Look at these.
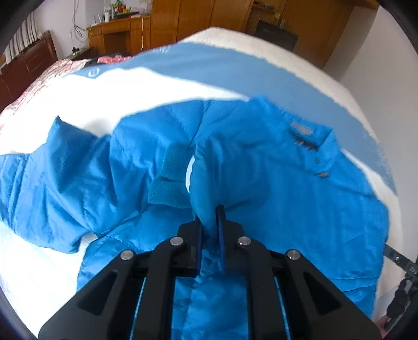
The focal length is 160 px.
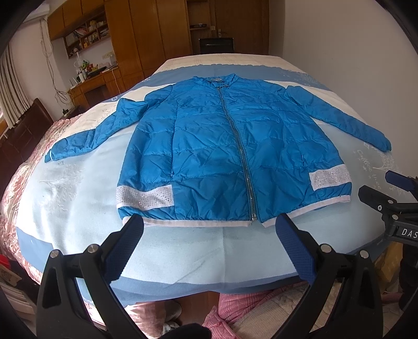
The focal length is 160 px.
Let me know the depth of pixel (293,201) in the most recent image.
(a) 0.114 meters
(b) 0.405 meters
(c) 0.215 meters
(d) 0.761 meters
(c) 0.215 meters
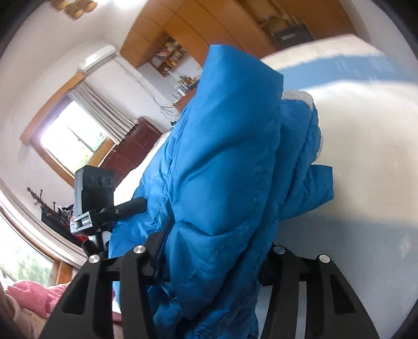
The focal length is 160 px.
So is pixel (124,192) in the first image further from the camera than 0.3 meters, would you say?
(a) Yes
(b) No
(b) No
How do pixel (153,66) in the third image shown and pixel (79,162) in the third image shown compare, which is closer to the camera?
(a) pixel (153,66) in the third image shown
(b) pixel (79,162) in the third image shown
(b) pixel (79,162) in the third image shown
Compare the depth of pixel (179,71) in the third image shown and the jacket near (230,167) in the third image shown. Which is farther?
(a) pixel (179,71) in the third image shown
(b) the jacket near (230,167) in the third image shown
(a) pixel (179,71) in the third image shown
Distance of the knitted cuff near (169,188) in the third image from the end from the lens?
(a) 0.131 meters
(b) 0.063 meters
(a) 0.131 meters
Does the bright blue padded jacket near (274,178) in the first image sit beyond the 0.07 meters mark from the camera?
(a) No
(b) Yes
(b) Yes
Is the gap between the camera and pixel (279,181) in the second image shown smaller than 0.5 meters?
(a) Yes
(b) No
(a) Yes
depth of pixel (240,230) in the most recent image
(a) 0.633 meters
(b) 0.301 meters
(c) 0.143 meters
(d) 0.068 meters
(d) 0.068 meters
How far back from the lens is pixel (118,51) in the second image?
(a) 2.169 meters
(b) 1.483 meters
(b) 1.483 meters
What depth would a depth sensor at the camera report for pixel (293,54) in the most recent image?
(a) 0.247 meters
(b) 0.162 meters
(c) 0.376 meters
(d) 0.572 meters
(d) 0.572 meters
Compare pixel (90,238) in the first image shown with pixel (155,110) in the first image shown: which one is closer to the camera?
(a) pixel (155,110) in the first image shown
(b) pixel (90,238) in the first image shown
(b) pixel (90,238) in the first image shown
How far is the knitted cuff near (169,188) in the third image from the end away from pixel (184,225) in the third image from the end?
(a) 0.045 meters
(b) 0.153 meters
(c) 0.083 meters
(a) 0.045 meters
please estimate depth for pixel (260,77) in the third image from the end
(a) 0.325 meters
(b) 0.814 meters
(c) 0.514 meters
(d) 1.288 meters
(a) 0.325 meters
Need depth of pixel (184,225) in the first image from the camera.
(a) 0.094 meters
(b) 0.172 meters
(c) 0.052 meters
(a) 0.094 meters
